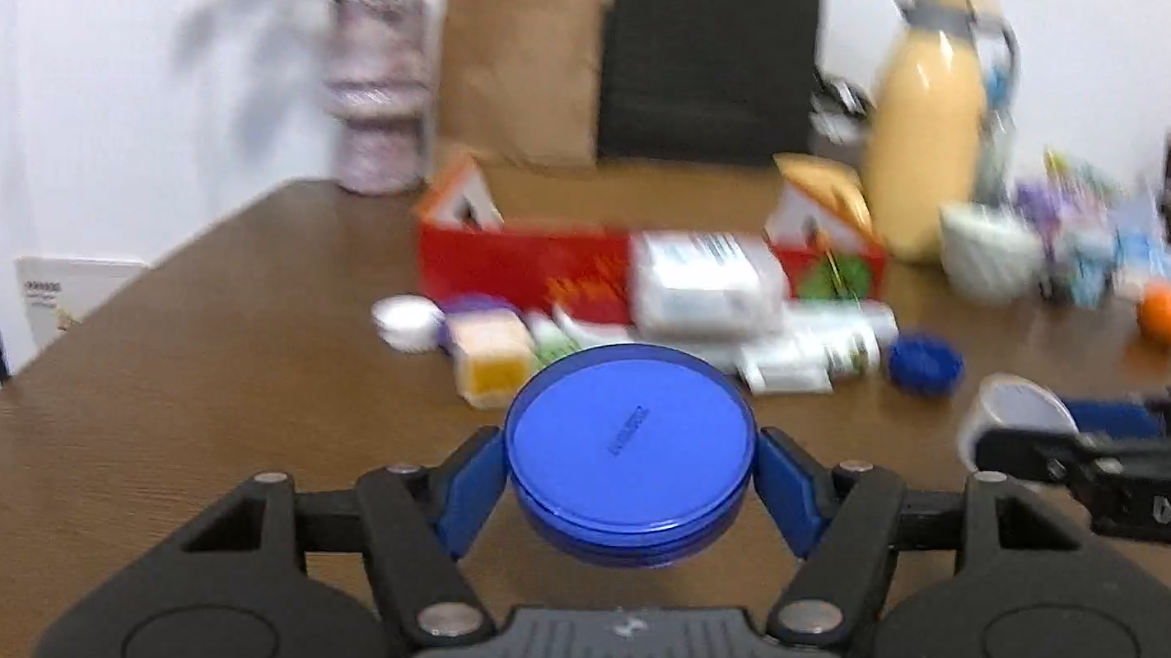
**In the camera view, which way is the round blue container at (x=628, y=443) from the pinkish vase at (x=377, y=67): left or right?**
Right

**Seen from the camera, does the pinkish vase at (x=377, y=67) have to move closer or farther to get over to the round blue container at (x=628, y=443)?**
Closer

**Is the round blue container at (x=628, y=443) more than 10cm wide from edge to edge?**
No

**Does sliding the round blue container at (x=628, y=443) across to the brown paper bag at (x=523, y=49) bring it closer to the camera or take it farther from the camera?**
Farther

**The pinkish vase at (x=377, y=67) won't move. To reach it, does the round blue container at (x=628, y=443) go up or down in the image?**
Up

